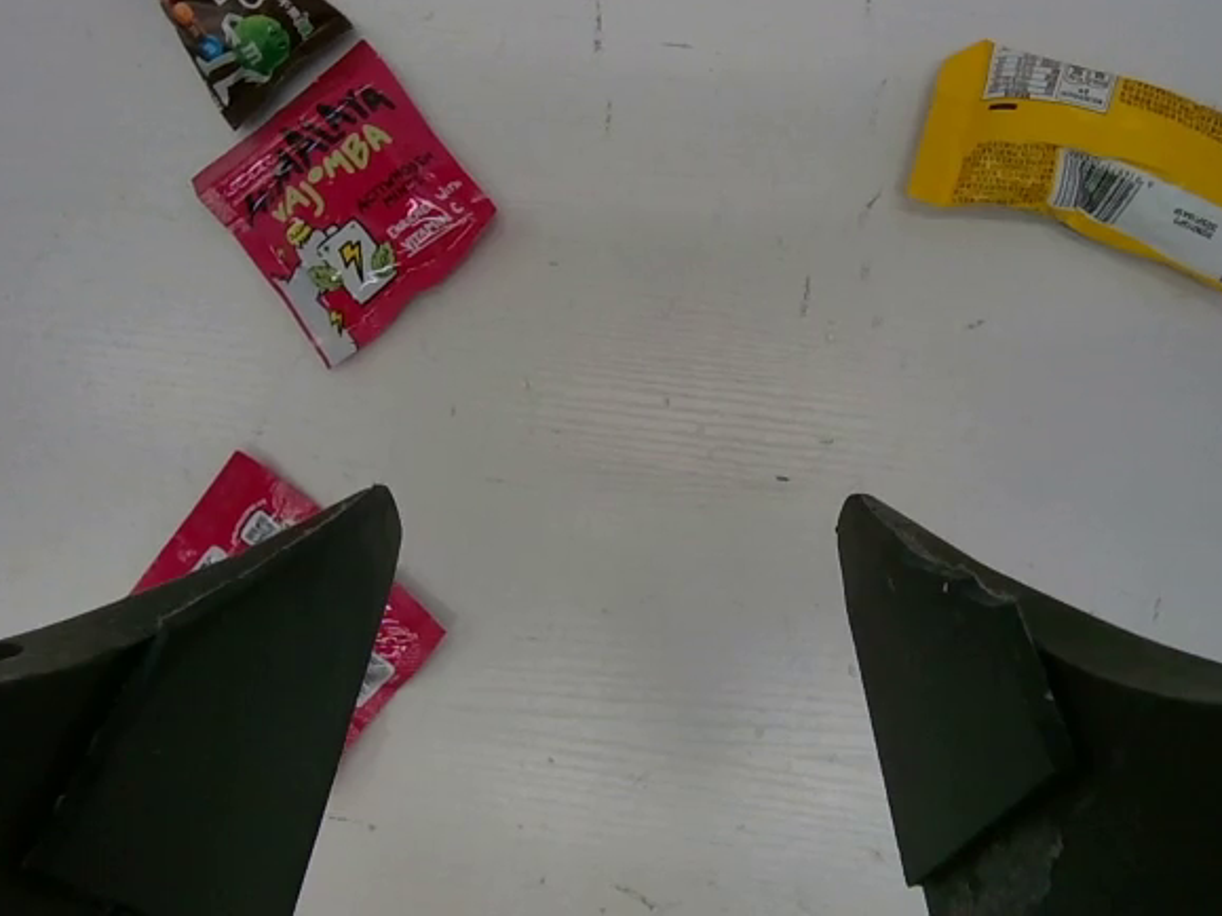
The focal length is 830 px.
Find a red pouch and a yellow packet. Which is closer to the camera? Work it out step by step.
Red pouch: at (347, 199), depth ~ 31.5 cm
Yellow packet: at (1187, 186), depth ~ 28.0 cm
Comparison: 28.0 < 31.5
Answer: yellow packet
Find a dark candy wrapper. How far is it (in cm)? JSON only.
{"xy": [250, 24], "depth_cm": 31.3}
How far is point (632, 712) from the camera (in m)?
0.304
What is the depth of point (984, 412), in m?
0.304
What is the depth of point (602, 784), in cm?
30.3
